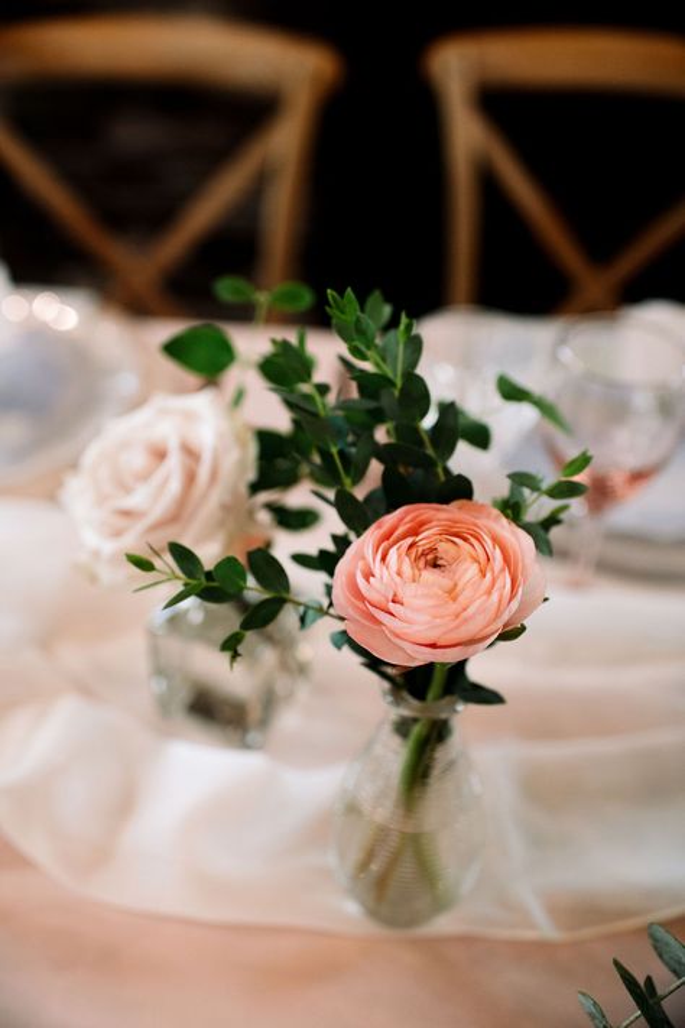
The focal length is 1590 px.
Ignore everything else; how wide is the white rose? To grasp the white rose, the gripper must open about 8.2 cm.
How wide do my fingers need to spread to hold the blurred glass tumbler at 213,675? From the image, the width of the blurred glass tumbler at 213,675 is estimated at 6.7 cm.
How much jaw opening does the clear glass bud vase at 409,817 require? The real width of the clear glass bud vase at 409,817 is roughly 6.1 cm.
What's the camera's distance to the peach ranunculus flower at 437,583? The peach ranunculus flower at 437,583 is at a depth of 54.3 cm.
